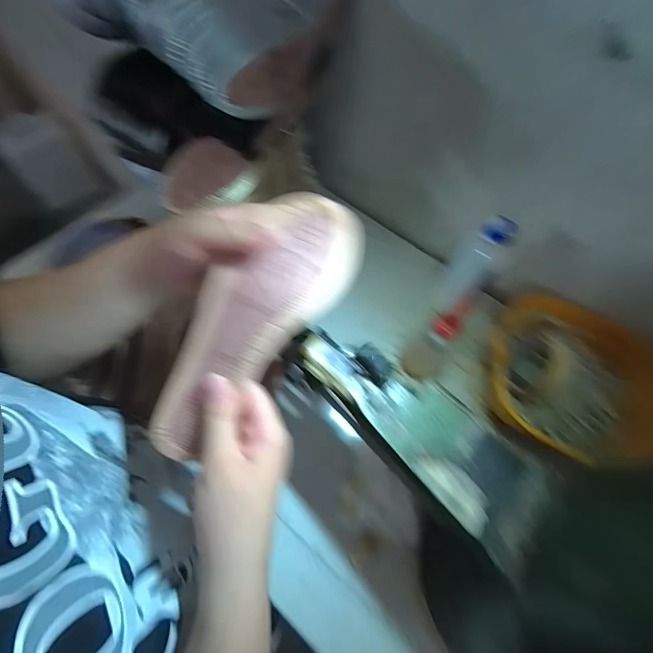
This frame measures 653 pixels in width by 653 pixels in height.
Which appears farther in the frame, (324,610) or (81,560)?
(324,610)

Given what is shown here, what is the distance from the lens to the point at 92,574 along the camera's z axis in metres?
0.173

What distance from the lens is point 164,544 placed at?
252mm

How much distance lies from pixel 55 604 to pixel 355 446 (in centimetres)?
31.4

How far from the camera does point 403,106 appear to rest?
45.1cm

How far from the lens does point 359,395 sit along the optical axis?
0.275 meters

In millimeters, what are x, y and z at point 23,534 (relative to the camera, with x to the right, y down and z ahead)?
(-163, 112, 174)

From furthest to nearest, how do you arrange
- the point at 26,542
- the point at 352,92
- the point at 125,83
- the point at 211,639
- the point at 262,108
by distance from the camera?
the point at 352,92 > the point at 125,83 > the point at 262,108 > the point at 211,639 > the point at 26,542

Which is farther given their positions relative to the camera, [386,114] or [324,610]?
[386,114]

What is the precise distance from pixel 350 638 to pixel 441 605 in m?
0.102

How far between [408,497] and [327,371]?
0.222 meters

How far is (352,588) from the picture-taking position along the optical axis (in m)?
0.361

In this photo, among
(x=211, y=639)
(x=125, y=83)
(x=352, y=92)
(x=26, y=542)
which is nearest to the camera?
(x=26, y=542)

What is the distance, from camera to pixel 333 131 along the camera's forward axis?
1.616ft

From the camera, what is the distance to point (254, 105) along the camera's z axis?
1.050 feet

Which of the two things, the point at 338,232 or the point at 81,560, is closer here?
the point at 81,560

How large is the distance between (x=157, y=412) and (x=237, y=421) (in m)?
0.057

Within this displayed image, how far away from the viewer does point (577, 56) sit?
31.5 cm

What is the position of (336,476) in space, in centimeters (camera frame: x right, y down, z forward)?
(1.2, 19.0, 41.0)

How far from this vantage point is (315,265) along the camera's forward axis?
23.5 cm

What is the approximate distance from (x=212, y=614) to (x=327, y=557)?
0.202 metres

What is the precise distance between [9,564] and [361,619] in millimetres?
334

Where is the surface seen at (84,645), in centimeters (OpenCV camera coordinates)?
(-11.4, 15.0, 15.3)
